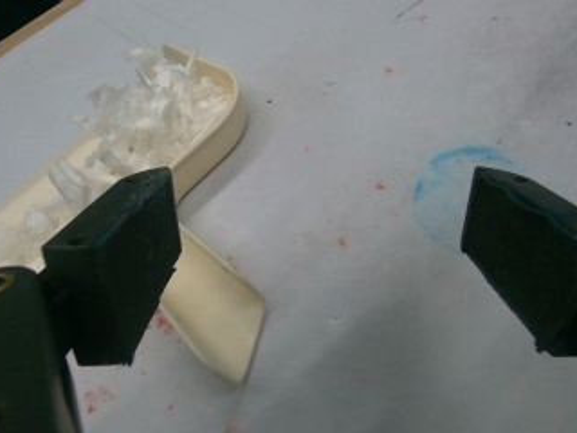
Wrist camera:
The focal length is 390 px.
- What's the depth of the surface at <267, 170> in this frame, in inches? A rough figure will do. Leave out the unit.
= 7
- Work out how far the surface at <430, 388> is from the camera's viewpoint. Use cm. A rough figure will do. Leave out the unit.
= 12
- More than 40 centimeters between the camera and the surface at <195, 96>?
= no
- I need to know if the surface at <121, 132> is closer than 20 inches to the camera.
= yes
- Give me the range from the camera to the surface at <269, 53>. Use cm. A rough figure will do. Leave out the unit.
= 24
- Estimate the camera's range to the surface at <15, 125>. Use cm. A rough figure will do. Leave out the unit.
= 28
